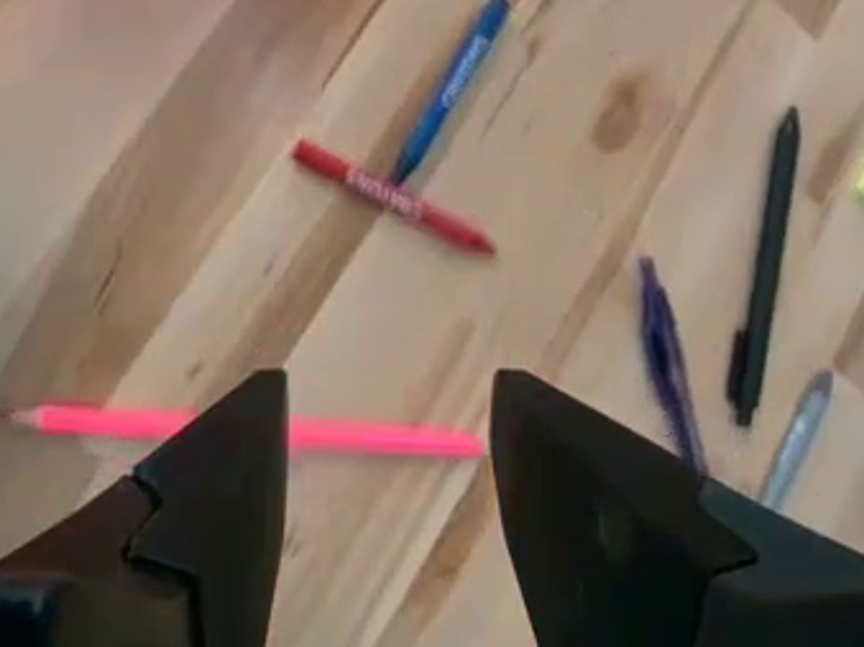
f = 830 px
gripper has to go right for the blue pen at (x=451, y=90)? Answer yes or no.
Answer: yes
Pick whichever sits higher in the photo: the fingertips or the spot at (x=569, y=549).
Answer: the fingertips
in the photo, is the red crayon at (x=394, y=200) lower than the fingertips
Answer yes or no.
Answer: no
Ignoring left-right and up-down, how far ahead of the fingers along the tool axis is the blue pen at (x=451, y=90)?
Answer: 22.3 centimetres
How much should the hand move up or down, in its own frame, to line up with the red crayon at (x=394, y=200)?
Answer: 2.6 centimetres down
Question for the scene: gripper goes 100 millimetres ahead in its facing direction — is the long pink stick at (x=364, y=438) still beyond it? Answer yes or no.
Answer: yes
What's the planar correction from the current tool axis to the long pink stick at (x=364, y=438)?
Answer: 0.3 centimetres right, 10.7 centimetres down
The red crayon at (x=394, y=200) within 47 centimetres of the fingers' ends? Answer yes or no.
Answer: yes
